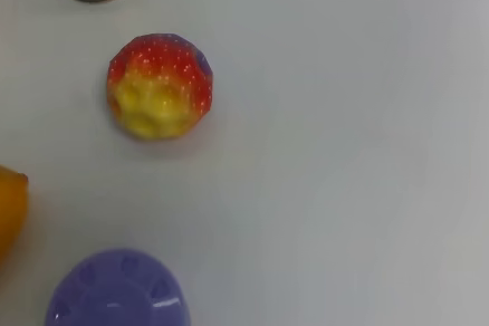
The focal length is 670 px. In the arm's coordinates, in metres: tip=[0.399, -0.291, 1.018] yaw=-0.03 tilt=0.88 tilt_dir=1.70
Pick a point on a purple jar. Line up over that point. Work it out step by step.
Purple jar: at (117, 316)
Going straight down, the gripper lands: below the picture
Offset right in the picture ≈ -0.098 m
Offset up in the picture ≈ 0.035 m
Picture right, in the arm's axes = (cos(yaw), sin(yaw)) = (cos(-0.03), sin(-0.03)) = (1.000, -0.030)
Picture up, in the arm's axes = (-sin(yaw), cos(yaw)) = (0.030, 1.000)
Move = offset right × picture right + offset up × picture up = -0.098 × (1.000, -0.030) + 0.035 × (0.030, 1.000) = (-0.097, 0.038) m
New position = tip + move = (0.399, -0.291) + (-0.097, 0.038) = (0.302, -0.253) m
Distance to move = √((-0.097)² + 0.038²) = 0.104 m
Lined up before moving (within 0.02 m)? 0.104 ≥ 0.02, so no
